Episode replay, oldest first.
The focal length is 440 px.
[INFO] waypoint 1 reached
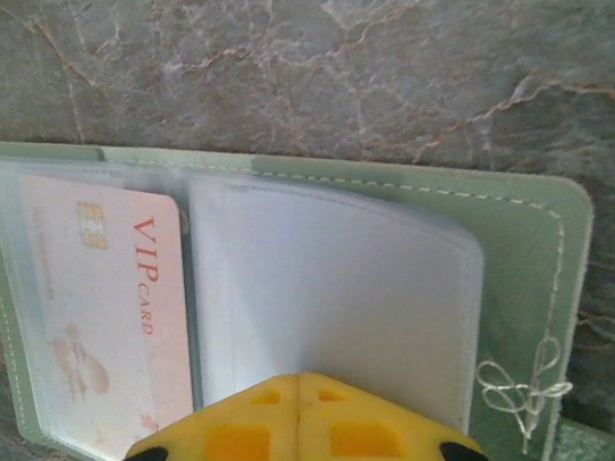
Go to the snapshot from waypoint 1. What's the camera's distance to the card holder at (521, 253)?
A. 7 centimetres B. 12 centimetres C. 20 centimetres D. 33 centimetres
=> A. 7 centimetres
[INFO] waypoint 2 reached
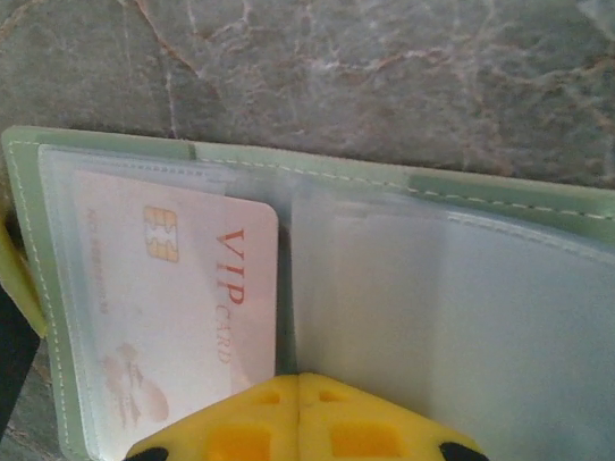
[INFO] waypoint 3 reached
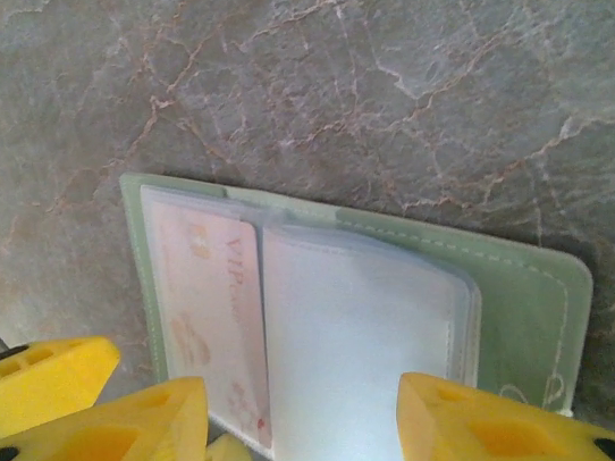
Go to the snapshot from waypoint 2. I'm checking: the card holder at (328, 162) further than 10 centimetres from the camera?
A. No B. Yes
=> A. No
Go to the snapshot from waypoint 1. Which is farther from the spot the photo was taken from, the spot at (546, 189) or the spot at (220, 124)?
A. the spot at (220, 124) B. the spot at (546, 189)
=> A. the spot at (220, 124)
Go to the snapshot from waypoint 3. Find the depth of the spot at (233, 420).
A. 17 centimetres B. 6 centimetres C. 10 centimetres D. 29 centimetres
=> A. 17 centimetres
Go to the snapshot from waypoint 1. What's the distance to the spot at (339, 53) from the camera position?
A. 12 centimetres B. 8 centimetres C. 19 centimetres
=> B. 8 centimetres
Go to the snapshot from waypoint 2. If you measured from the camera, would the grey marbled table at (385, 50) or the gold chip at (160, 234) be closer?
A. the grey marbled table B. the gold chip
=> A. the grey marbled table
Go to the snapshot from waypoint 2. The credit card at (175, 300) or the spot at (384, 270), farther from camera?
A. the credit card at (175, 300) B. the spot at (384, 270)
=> A. the credit card at (175, 300)
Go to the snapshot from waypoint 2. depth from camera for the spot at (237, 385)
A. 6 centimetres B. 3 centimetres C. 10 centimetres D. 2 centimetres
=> C. 10 centimetres
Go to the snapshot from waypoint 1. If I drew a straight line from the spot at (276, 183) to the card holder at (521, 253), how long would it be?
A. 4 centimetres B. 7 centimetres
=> A. 4 centimetres
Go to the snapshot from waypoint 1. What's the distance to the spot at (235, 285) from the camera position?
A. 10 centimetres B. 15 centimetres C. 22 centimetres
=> A. 10 centimetres
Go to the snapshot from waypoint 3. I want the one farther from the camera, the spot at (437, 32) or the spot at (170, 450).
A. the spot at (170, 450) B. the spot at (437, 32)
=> B. the spot at (437, 32)
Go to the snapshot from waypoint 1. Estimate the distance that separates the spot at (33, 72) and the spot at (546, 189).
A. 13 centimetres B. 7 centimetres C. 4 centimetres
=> A. 13 centimetres
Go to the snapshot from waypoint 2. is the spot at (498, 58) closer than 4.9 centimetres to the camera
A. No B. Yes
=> A. No
